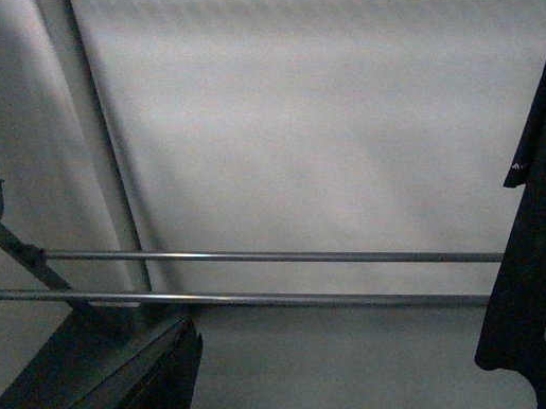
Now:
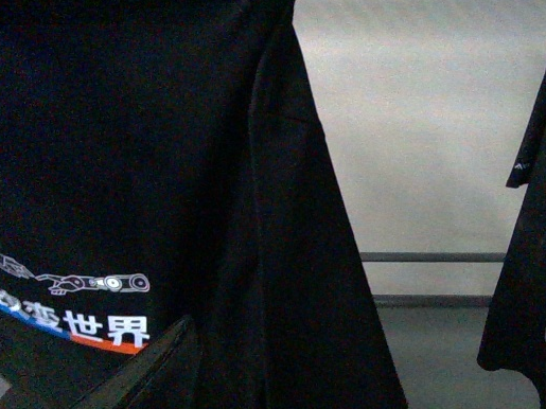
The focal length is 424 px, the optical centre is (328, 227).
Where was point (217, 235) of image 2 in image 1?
moved
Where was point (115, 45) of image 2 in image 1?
moved
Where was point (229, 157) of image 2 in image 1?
moved
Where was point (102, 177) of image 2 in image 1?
moved
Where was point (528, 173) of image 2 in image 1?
[525, 173]
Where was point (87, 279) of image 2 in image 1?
moved
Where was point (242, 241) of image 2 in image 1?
moved
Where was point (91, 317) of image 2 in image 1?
moved
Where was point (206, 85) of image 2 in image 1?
moved
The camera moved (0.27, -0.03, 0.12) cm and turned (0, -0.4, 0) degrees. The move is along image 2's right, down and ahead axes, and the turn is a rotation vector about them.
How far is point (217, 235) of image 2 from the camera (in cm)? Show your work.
Same point in image 1: it moved, so can't triangulate
Depth ≈ 25.9 cm
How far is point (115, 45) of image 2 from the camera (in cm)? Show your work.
Same point in image 1: it moved, so can't triangulate
Depth ≈ 21.6 cm
